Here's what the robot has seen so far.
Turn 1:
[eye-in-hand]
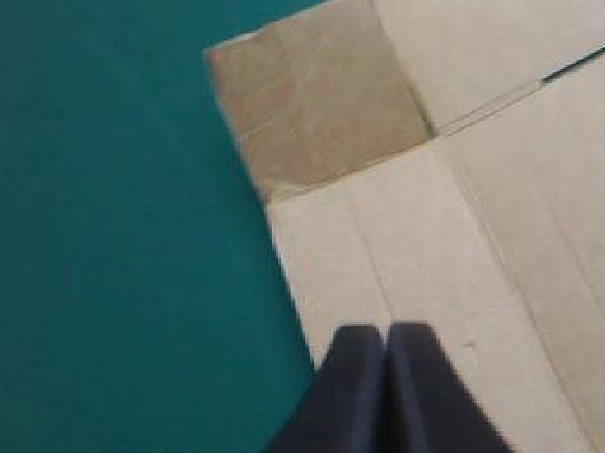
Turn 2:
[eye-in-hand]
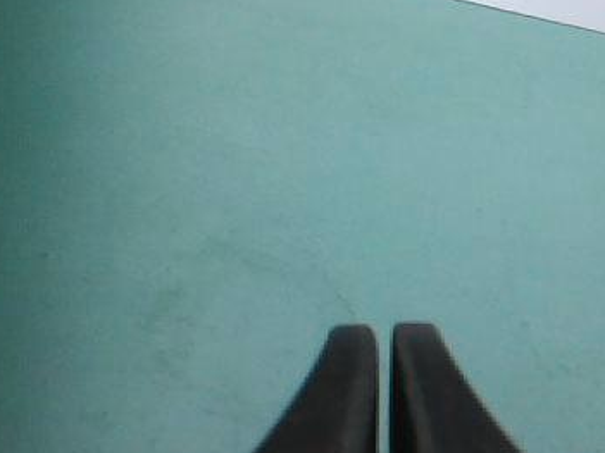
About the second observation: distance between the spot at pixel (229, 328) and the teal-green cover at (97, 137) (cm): 11.9
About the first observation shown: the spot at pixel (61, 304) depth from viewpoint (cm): 50.3
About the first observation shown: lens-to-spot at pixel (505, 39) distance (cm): 42.4
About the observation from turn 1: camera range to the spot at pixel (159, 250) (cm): 48.3
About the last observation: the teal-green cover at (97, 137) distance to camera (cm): 43.2
